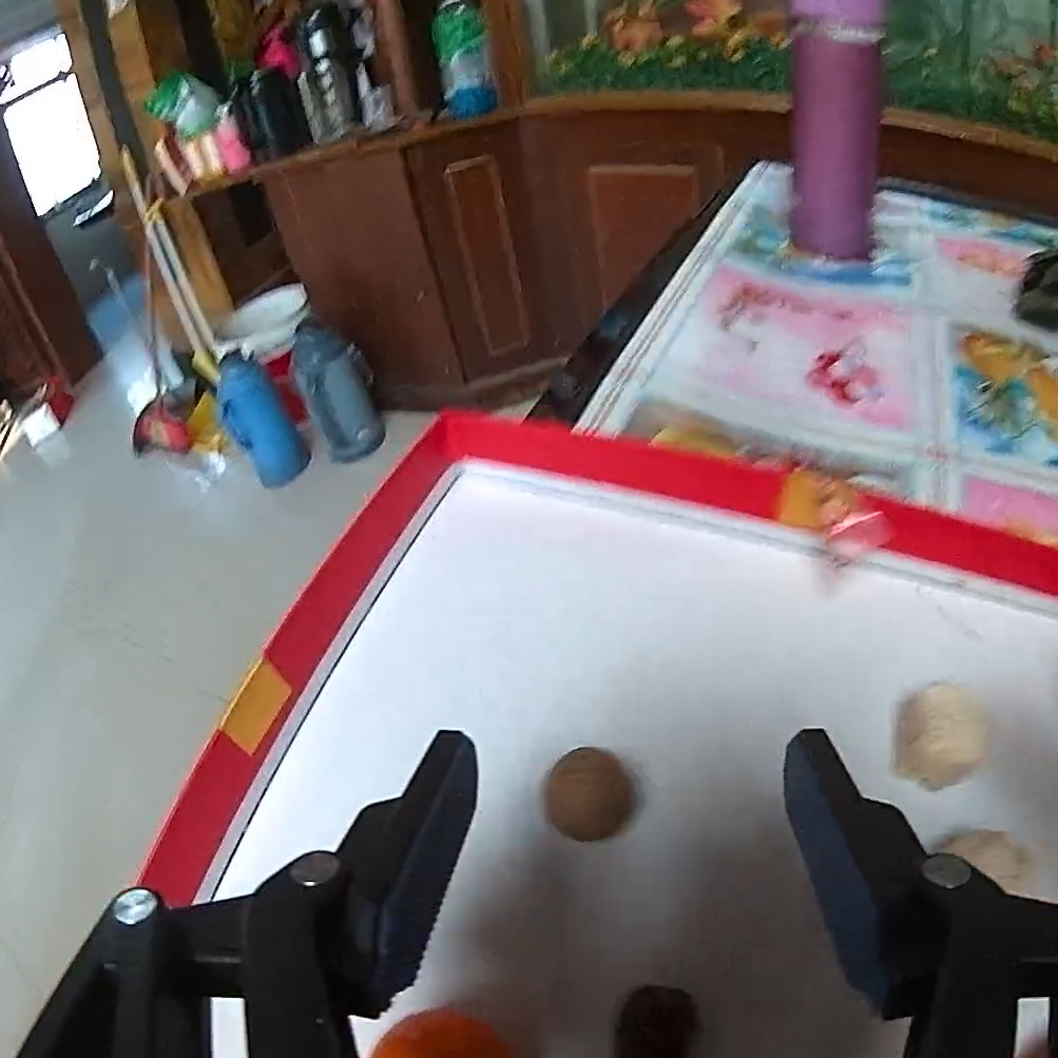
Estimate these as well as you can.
Give a pixel on the red-rimmed white tray, and its distance along the optical axis in meters. It may not be in the frame, in which case answer "n/a". (593, 462), 0.224 meters
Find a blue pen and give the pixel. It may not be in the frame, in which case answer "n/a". n/a
the small round brown fruit @ (590, 791) how wide
It may not be in the frame, in which case answer "n/a". The small round brown fruit @ (590, 791): about 0.023 meters.
